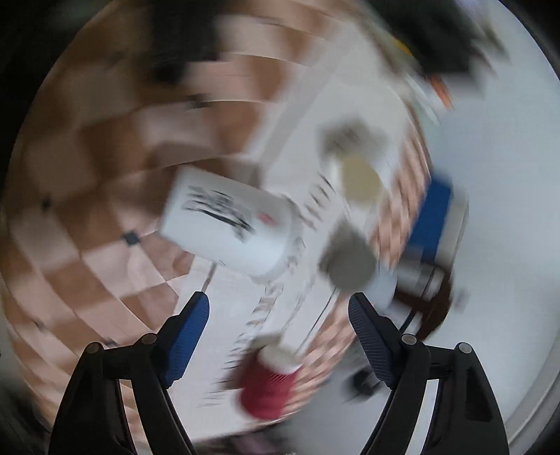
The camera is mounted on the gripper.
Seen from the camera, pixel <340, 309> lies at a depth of 0.38 m.
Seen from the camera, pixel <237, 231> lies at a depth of 0.12 m.
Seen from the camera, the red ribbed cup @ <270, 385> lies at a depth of 0.23 m.
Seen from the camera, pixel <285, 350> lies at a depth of 0.26 m.
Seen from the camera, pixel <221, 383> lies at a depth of 0.27 m.
